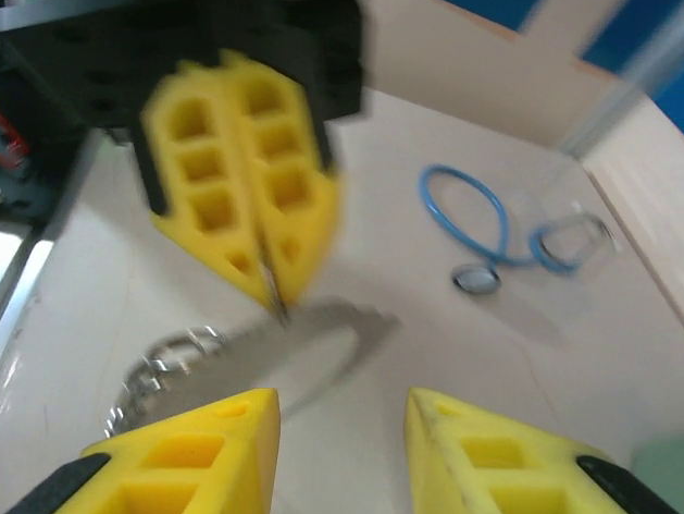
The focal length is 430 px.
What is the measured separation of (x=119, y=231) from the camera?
1.062 ft

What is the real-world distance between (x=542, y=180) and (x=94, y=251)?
0.608 m

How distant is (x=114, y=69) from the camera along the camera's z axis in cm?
11.5

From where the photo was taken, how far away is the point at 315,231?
0.362ft

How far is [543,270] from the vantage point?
50.6cm

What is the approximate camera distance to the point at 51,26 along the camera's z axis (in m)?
0.103

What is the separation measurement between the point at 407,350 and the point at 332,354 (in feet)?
0.227

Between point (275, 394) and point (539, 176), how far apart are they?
66.6cm

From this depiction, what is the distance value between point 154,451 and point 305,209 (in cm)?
6.5

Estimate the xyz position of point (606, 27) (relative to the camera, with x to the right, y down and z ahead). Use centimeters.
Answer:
(39.2, -34.0, 63.2)

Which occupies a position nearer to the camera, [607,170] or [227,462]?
[227,462]

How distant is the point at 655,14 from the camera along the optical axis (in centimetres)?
62.3

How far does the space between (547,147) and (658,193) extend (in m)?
0.203

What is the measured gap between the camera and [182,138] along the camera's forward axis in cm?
10.9

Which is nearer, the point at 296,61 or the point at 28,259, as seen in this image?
the point at 296,61

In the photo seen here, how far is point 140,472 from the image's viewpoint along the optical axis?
0.060 metres

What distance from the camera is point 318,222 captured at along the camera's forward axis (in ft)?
0.362

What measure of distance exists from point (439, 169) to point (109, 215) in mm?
385

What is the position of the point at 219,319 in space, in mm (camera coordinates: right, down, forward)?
(-90, 46, 311)

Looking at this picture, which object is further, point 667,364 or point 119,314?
point 667,364

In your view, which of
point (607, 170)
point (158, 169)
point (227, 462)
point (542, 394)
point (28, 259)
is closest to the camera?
point (227, 462)

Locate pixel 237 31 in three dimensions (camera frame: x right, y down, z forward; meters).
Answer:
(-0.027, -0.058, 0.108)

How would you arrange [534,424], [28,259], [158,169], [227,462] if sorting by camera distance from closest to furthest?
[227,462] < [158,169] < [28,259] < [534,424]
